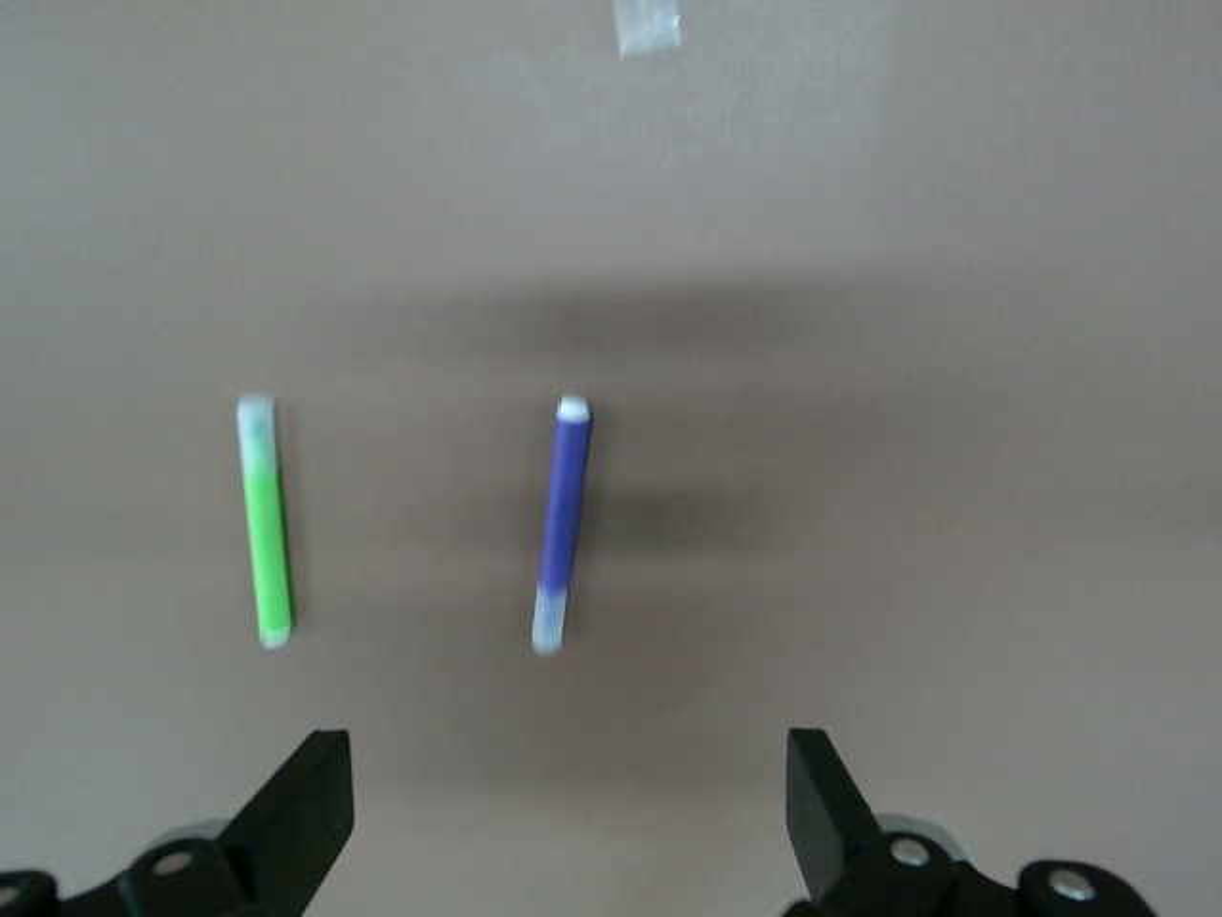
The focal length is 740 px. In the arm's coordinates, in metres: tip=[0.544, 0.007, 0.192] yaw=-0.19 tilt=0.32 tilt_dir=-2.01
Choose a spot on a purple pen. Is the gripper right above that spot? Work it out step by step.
Purple pen: pixel (569, 444)
Spot straight below the gripper: (628, 435)
Gap right in the picture ≈ -0.026 m
Gap up in the picture ≈ -0.001 m
Picture right, in the arm's axes = (cos(yaw), sin(yaw)) = (cos(-0.19), sin(-0.19)) = (0.982, -0.189)
Picture up, in the arm's axes = (-sin(yaw), cos(yaw)) = (0.189, 0.982)
Move = gap right × picture right + gap up × picture up = -0.026 × (0.982, -0.189) + (-0.001) × (0.189, 0.982) = (-0.026, 0.004) m
Target = tip + move = (0.544, 0.007) + (-0.026, 0.004) = (0.518, 0.011) m
Length of the move = √((-0.026)² + 0.004²) = 0.026 m
Lined up (within 0.02 m)? 0.026 ≥ 0.02, so no
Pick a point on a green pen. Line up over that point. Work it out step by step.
Green pen: pixel (256, 409)
Spot straight below the gripper: (628, 435)
Gap right in the picture ≈ -0.175 m
Gap up in the picture ≈ 0.012 m
Picture right, in the arm's axes = (cos(yaw), sin(yaw)) = (cos(-0.19), sin(-0.19)) = (0.982, -0.189)
Picture up, in the arm's axes = (-sin(yaw), cos(yaw)) = (0.189, 0.982)
Move = gap right × picture right + gap up × picture up = -0.175 × (0.982, -0.189) + 0.012 × (0.189, 0.982) = (-0.170, 0.045) m
Target = tip + move = (0.544, 0.007) + (-0.170, 0.045) = (0.374, 0.052) m
Length of the move = √((-0.170)² + 0.045²) = 0.176 m
Already lined up (within 0.02 m)? 0.176 ≥ 0.02, so no
